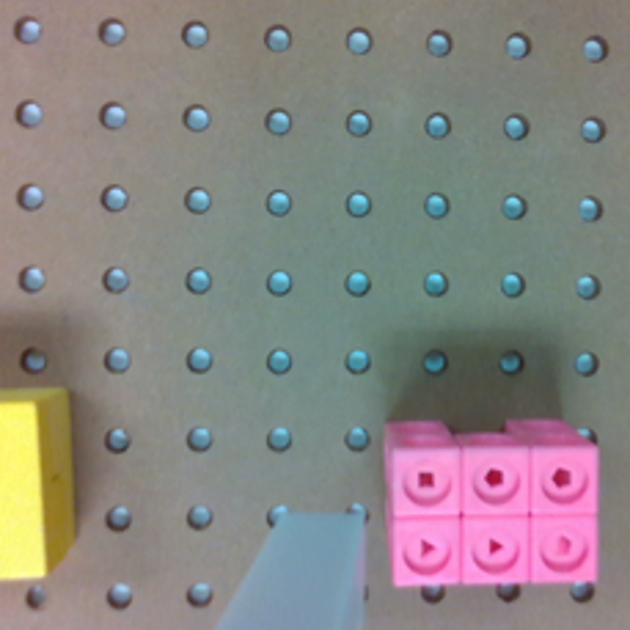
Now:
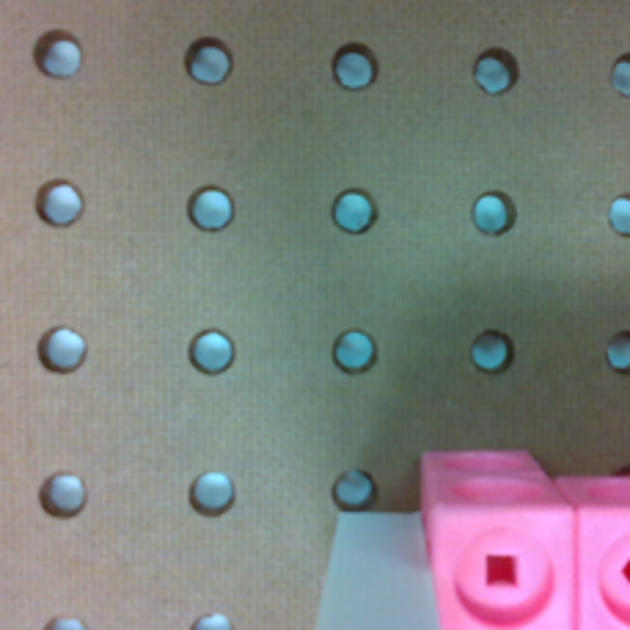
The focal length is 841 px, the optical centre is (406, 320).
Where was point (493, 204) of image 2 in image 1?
[437, 277]
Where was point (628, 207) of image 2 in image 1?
[513, 279]
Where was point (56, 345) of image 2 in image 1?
[196, 357]
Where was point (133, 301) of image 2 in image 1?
[237, 334]
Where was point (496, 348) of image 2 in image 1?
[438, 359]
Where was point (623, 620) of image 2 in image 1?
[484, 501]
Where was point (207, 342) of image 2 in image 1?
[276, 356]
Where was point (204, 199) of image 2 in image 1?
[275, 276]
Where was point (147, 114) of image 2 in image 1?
[245, 232]
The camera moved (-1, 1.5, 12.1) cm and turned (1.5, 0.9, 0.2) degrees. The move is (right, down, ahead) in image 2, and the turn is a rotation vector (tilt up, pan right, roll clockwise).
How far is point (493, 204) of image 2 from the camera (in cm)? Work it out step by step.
In image 1: (437, 277)
Lens distortion: small
With the camera's turn undone = (437, 277) rotated by (-1.5, -0.9, -0.2) degrees = (424, 299)
Disparity in y = 299 − 204 = 95 px
Pixels from centre = 299 − 320 = -21 px
Depth = (focal length × move down − pixels from centre × move ahead) ÷ disparity = (841 × 1.5 − (-21) × 12.1) ÷ 95 = (1261.5 − (-254.1)) ÷ 95 = 1515.6 ÷ 95 = 16.0 cm
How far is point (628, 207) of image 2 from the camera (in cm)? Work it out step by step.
In image 1: (513, 279)
Lens distortion: small
With the camera's turn undone = (513, 279) rotated by (-1.5, -0.9, -0.2) degrees = (499, 301)
Disparity in x = 499 − 628 = -129 px
Pixels from centre = 499 − 406 = 93 px
Depth = (focal length × move right − pixels from centre × move ahead) ÷ disparity = (841 × (-1) − 93 × 12.1) ÷ (-129) = (-841 − 1125.3) ÷ (-129) = -1966.3 ÷ (-129) = 15.2 cm
